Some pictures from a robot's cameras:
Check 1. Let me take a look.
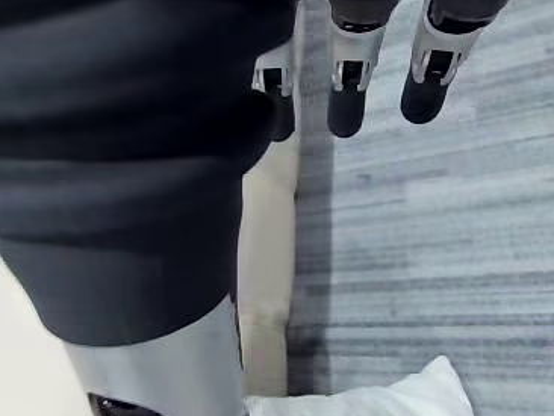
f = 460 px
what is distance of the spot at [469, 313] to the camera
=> 58.0 cm
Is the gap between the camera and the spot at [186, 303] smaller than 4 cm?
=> No
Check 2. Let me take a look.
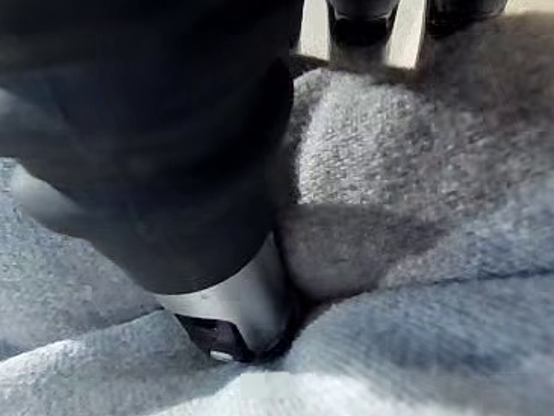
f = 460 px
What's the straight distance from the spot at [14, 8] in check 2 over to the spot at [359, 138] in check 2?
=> 5.1 cm
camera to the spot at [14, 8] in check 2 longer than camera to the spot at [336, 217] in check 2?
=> No
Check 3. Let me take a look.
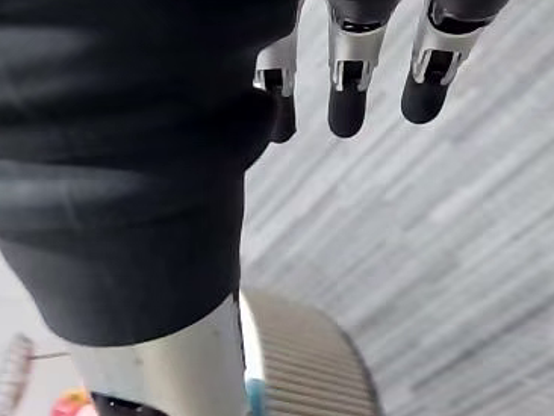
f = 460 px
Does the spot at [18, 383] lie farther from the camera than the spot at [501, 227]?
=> Yes
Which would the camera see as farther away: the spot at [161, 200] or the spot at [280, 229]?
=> The spot at [280, 229]
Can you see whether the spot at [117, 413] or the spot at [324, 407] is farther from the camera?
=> The spot at [324, 407]
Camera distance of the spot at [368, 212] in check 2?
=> 7.3 cm
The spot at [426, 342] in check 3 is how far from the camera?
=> 71.9 cm
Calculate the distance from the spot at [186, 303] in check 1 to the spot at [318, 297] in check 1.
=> 62.3 cm
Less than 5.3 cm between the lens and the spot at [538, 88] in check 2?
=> No
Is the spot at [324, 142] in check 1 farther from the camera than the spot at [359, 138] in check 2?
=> Yes
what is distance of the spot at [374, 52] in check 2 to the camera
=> 13.1 cm
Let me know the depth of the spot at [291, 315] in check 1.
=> 67.9 cm
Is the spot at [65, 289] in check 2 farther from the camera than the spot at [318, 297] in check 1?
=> No
